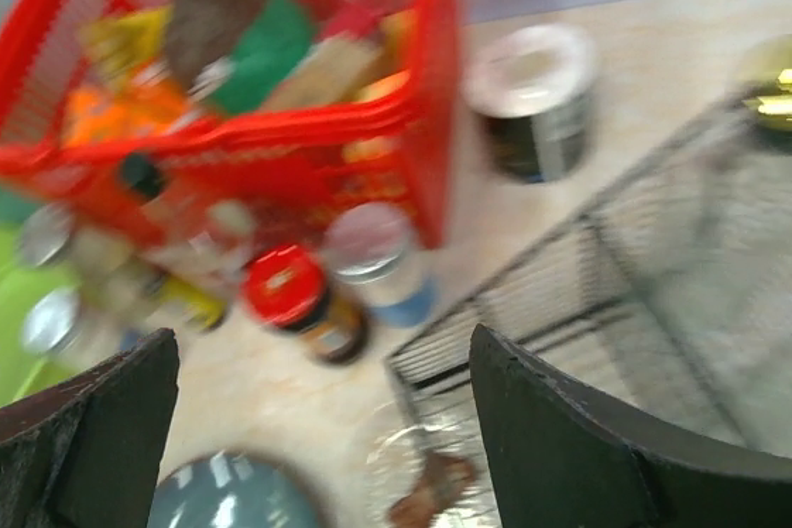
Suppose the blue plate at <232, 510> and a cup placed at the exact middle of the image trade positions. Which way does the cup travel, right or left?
Left
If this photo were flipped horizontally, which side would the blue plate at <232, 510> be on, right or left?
Right
